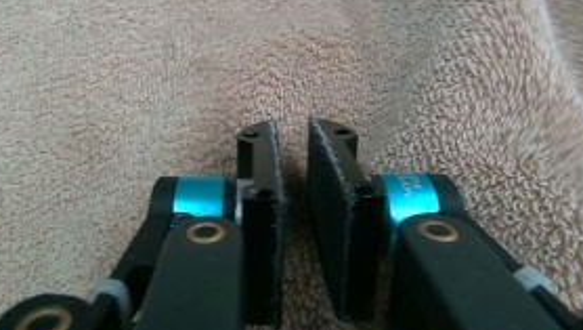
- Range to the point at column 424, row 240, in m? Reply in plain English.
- 0.069 m from the camera.
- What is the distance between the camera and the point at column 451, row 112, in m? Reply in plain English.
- About 0.102 m from the camera.
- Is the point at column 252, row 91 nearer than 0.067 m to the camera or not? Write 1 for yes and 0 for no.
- 0
